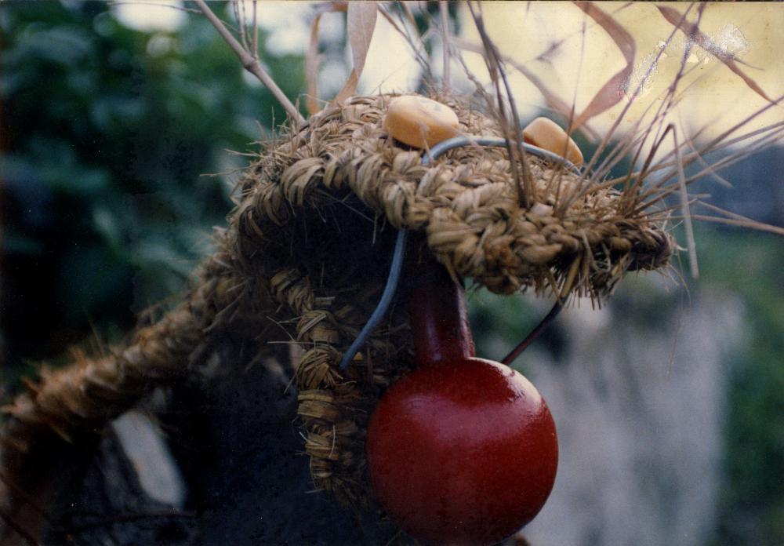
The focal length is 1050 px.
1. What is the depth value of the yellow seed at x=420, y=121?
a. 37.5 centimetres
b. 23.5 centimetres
b. 23.5 centimetres
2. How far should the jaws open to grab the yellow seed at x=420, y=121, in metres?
0.011 metres
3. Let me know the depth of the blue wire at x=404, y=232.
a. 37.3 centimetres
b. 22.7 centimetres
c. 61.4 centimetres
b. 22.7 centimetres
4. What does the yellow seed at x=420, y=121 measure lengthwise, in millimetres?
16 millimetres
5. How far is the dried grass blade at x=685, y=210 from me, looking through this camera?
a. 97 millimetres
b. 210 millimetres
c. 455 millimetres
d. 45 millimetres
b. 210 millimetres
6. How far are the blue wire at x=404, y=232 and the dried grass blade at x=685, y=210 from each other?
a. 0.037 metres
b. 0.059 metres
b. 0.059 metres
